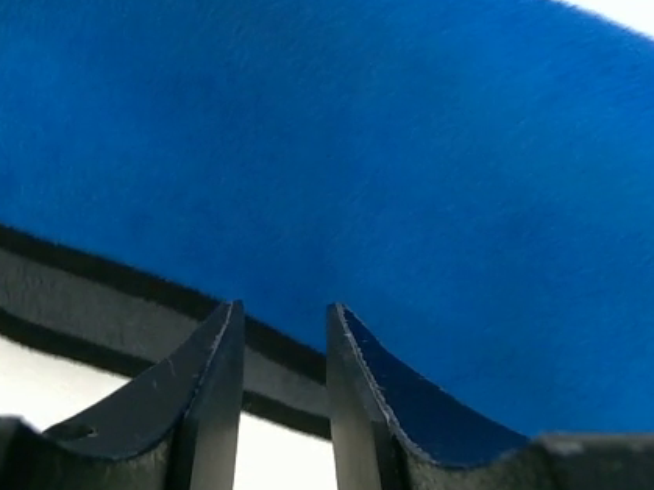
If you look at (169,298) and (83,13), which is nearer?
(83,13)

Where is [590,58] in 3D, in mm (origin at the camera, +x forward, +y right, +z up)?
(160, 67, 48)

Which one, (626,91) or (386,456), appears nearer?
(386,456)

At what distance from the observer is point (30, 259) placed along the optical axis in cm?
19.8

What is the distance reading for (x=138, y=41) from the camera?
167mm

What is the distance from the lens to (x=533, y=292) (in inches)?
7.12

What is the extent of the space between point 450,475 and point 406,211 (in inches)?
5.42

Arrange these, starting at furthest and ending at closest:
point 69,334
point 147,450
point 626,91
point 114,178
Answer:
1. point 69,334
2. point 114,178
3. point 626,91
4. point 147,450

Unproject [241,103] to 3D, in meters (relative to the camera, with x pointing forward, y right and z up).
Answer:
(0.172, -0.024, 0.040)

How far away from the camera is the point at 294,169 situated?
17.8cm

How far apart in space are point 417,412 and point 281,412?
0.135 m

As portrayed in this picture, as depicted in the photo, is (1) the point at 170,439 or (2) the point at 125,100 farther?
(2) the point at 125,100

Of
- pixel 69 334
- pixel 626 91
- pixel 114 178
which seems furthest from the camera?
pixel 69 334

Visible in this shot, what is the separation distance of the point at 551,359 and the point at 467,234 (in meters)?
0.047

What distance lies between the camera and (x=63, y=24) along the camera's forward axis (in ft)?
0.546

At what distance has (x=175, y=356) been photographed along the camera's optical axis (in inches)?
4.14

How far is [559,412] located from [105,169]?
159mm

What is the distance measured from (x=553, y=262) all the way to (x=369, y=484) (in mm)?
122

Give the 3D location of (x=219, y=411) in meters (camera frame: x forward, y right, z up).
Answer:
(0.099, -0.018, -0.027)

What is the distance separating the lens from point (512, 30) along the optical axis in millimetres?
159

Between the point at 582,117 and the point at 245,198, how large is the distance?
9.5cm

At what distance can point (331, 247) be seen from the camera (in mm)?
185

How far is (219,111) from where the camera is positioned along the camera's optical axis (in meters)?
0.173
